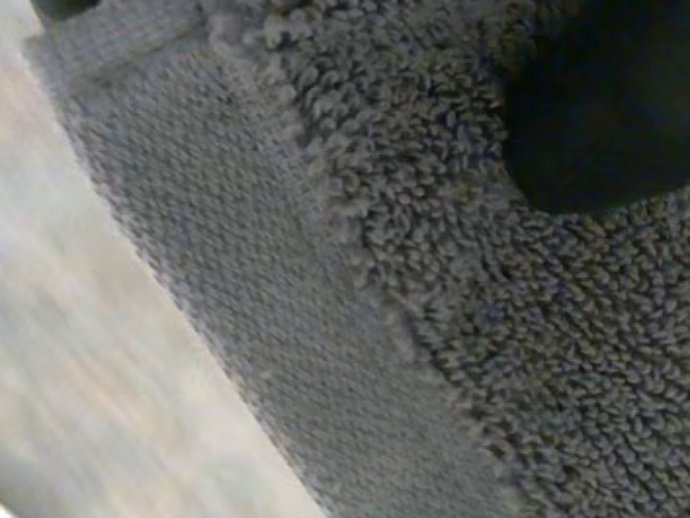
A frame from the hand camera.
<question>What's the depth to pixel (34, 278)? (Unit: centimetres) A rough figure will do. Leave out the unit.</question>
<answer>55</answer>
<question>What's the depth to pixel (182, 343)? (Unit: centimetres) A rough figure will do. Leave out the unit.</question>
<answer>57</answer>
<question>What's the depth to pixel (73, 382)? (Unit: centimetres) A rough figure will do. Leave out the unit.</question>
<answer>57</answer>
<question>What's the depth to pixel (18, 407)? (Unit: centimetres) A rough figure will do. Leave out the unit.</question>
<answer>57</answer>
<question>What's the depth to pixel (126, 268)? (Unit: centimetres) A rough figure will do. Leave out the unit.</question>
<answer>56</answer>
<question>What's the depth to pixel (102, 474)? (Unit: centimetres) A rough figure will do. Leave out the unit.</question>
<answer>58</answer>
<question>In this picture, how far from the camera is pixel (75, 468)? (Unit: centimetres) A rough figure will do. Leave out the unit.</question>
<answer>58</answer>
